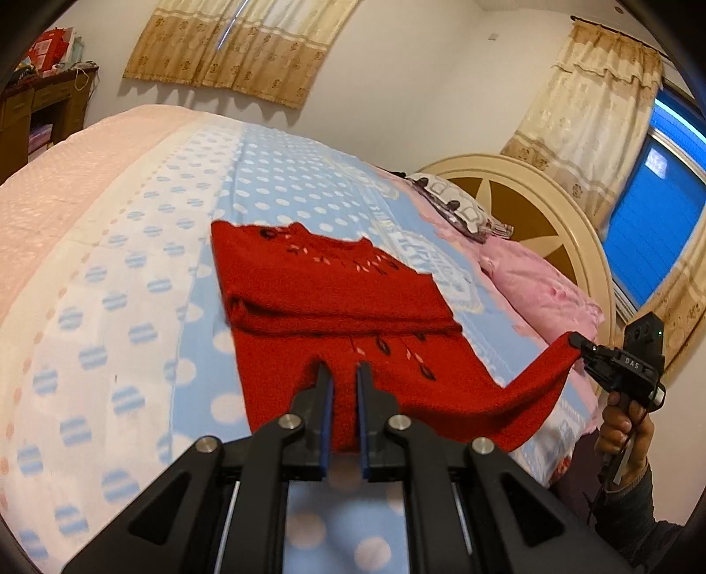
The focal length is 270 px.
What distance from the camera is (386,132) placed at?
2055 mm

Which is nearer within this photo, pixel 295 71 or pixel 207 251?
pixel 207 251

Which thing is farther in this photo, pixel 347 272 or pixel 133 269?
pixel 347 272

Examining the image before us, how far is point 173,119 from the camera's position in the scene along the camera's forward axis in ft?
2.255

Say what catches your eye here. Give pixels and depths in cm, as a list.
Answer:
- red knit sweater [318, 283]: 36.4 cm
- dotted blue bedspread [185, 274]: 28.5 cm

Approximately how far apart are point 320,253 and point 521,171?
141.3 centimetres

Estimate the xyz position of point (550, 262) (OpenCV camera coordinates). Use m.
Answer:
(1.005, -0.189, 1.028)

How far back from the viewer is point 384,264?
0.515 metres

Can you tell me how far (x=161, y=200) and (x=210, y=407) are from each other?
36.8 centimetres

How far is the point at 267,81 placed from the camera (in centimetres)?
144.4

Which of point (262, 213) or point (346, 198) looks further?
point (346, 198)

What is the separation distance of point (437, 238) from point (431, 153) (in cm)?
137.3

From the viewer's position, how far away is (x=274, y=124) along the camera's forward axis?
1.778 meters

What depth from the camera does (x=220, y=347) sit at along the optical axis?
0.239 metres

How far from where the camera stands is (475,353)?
15.95 inches

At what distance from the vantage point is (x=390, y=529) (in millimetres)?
161

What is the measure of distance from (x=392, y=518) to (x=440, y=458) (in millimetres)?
182

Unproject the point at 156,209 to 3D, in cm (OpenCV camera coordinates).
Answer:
(-30.0, -14.7, 33.7)
